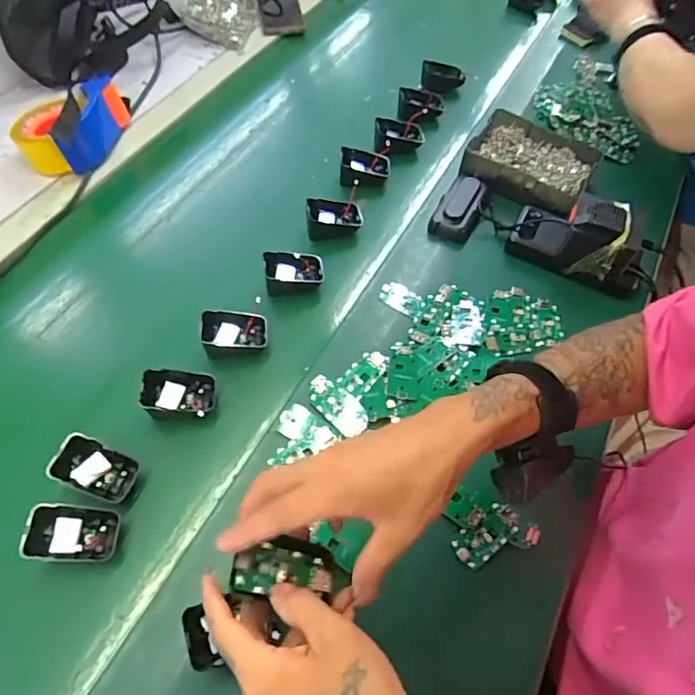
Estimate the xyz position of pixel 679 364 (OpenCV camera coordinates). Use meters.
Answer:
(0.240, 0.013, 0.388)

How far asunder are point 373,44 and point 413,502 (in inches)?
39.24

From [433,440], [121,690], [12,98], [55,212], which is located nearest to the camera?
[433,440]

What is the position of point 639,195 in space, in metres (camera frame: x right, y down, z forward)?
(0.476, -0.247, 0.875)

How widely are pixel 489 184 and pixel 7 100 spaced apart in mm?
763

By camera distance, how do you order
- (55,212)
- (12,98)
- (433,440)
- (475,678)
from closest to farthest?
(433,440) < (475,678) < (55,212) < (12,98)

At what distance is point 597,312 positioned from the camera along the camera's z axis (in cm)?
62.0

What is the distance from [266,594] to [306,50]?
3.080 feet

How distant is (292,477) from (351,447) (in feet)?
0.138

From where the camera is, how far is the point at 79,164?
71.4 cm

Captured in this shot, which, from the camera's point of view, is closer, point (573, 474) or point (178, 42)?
point (573, 474)

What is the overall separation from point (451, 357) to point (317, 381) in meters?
0.145

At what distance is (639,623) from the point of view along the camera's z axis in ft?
1.311

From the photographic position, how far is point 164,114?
87.0 centimetres

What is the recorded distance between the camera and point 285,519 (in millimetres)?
326

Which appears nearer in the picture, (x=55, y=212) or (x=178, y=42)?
(x=55, y=212)

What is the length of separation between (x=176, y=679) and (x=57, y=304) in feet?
1.460

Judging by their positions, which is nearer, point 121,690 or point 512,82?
point 121,690

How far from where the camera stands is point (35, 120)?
72.5 centimetres

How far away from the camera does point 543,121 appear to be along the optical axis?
2.687ft

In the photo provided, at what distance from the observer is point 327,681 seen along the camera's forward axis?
288mm

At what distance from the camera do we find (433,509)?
0.331 meters

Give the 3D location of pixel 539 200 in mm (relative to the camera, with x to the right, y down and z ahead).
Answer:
(253, -194, 708)
